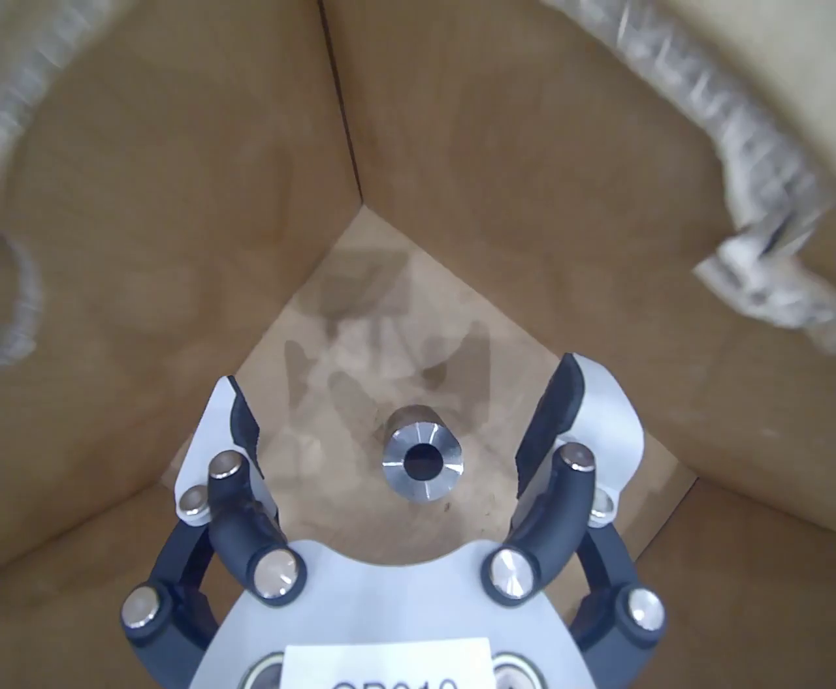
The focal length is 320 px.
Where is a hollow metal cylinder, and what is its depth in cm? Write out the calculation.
Location: (422, 455)
Endpoints: (383, 454), (461, 454)
Apparent size = 461 - 383 = 78 px
True size ≈ 3.6 cm
Distance from the camera = focal length · true size / apparent size = 320 · 3.6 / 78 = 14.8 cm
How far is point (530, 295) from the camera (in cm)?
15.7
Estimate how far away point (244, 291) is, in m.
0.146
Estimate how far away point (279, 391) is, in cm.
19.2
